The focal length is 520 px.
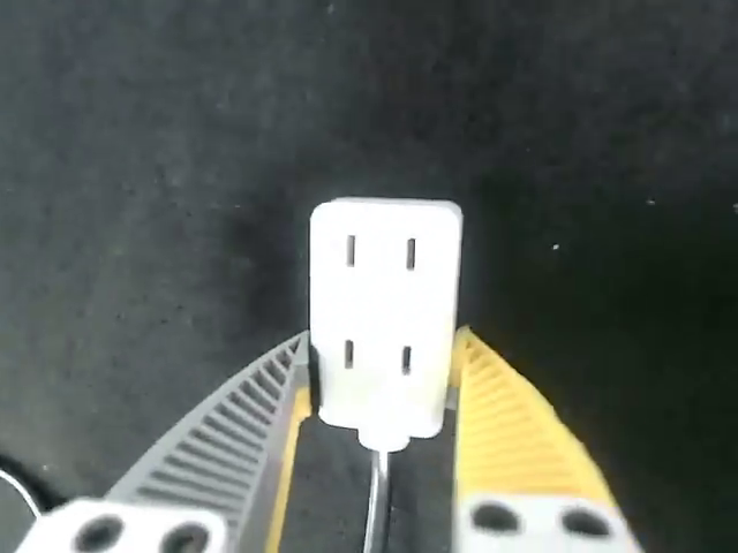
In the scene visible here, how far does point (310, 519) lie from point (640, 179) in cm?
11.4

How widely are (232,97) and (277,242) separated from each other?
3.7 centimetres

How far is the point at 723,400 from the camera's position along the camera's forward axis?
10.8cm

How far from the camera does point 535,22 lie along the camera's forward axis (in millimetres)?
108

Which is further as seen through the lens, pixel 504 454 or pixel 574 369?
pixel 574 369

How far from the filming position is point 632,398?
4.45 inches

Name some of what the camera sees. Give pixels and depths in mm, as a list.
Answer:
- white outlet socket (388, 312): 107 mm

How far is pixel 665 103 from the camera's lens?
0.104 meters

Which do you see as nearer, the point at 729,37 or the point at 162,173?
the point at 729,37

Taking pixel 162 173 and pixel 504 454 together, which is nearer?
pixel 504 454

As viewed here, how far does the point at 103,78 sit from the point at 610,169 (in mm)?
127

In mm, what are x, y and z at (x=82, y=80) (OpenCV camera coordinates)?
(-74, -51, 142)

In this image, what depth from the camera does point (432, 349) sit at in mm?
106

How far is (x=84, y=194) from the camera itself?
0.482 feet

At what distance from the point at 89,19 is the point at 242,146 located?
0.056m

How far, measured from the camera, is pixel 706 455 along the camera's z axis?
0.110 metres

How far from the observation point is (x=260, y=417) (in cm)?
9.7

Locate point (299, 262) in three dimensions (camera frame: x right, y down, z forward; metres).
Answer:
(-0.014, -0.002, 0.131)
